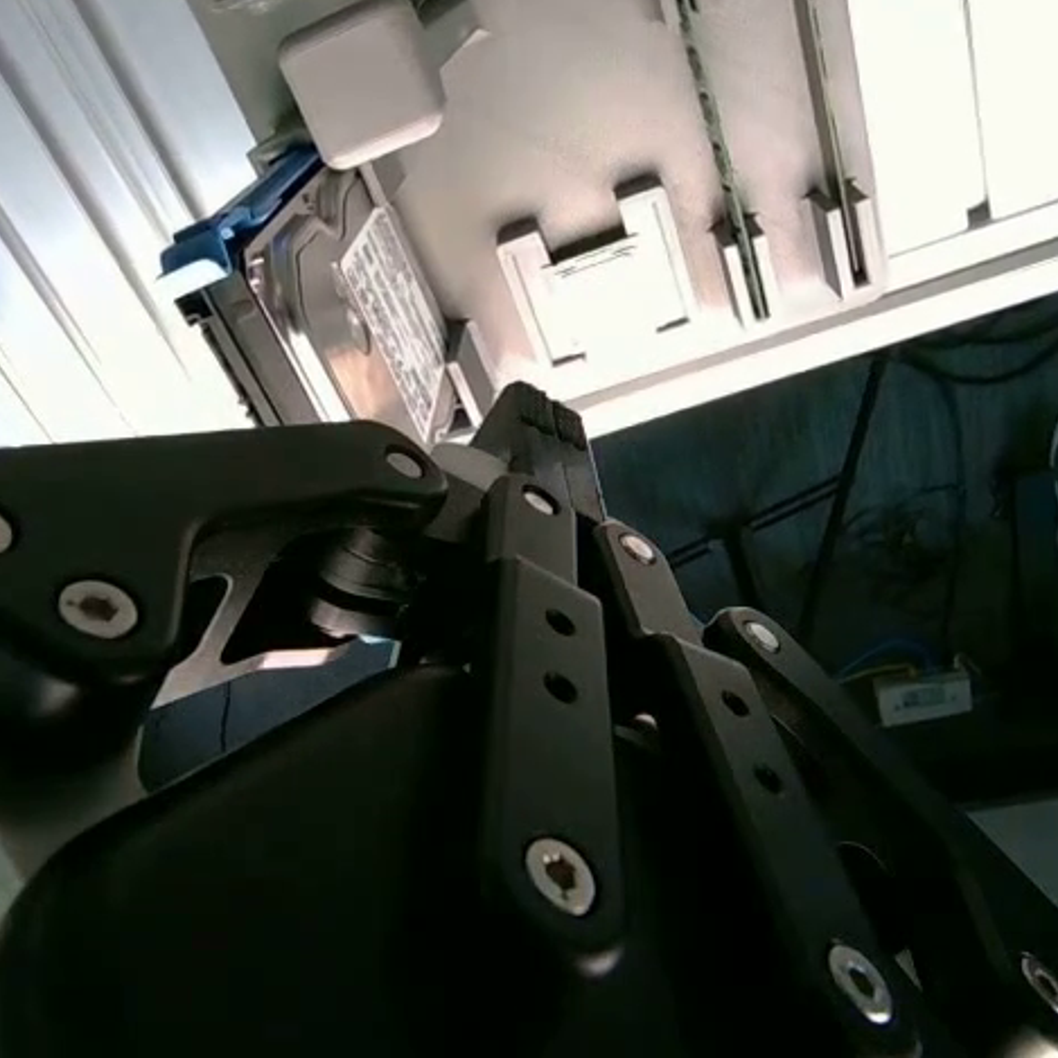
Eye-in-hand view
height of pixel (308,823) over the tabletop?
It's 304 mm up.
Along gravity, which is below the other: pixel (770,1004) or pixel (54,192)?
Pixel (54,192) is lower.
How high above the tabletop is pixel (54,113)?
Its height is 0 mm.
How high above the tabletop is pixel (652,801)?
Its height is 291 mm.
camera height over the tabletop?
The camera is at 349 mm.
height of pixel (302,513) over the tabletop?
Its height is 266 mm.
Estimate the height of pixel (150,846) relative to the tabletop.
It's 311 mm up.
